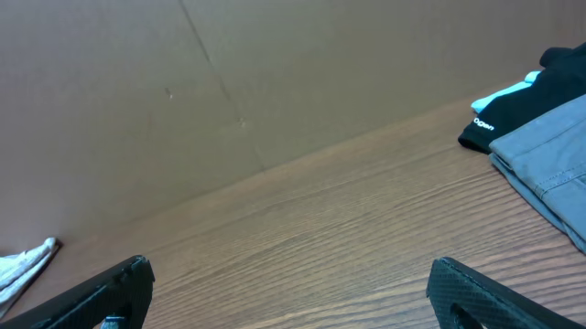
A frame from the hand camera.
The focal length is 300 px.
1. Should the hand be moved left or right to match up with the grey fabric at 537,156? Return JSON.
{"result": "right"}
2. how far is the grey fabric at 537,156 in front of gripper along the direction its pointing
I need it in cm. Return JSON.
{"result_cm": 21.9}
